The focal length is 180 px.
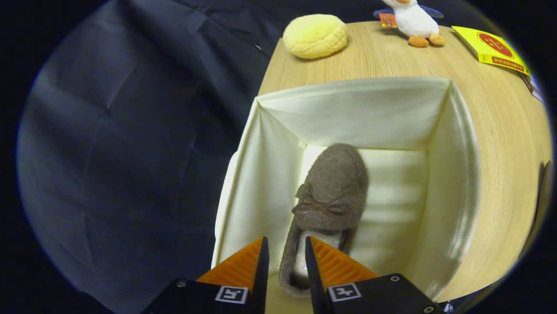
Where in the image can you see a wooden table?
(497, 123)

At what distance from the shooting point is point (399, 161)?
0.231 meters

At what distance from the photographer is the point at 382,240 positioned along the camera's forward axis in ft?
0.698

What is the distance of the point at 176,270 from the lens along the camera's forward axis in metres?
0.490

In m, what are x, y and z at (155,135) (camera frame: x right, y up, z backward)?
(-0.445, 0.095, -0.559)

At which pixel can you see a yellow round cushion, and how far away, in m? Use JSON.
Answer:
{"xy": [315, 36], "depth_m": 0.319}

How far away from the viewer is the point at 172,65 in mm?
588

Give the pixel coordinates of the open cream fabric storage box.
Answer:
(350, 109)

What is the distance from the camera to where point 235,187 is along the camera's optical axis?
0.624 feet

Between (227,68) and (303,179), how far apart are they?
74.6cm

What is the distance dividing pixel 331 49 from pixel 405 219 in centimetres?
41.7

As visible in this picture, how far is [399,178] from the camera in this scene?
0.225 meters

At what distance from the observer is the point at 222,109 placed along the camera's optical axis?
86.2 cm

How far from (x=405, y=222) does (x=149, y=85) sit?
84.3 centimetres

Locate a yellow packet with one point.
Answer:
[491,47]

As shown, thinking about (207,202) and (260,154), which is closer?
(260,154)

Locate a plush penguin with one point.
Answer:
(411, 13)

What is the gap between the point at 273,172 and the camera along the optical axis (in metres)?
0.243

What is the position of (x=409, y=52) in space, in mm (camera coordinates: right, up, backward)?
(291, 278, -273)

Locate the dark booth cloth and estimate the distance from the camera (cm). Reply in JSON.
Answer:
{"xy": [131, 140], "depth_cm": 48.4}

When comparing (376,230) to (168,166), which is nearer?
(376,230)

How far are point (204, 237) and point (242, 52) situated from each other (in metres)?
0.955

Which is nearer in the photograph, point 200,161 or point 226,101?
point 200,161
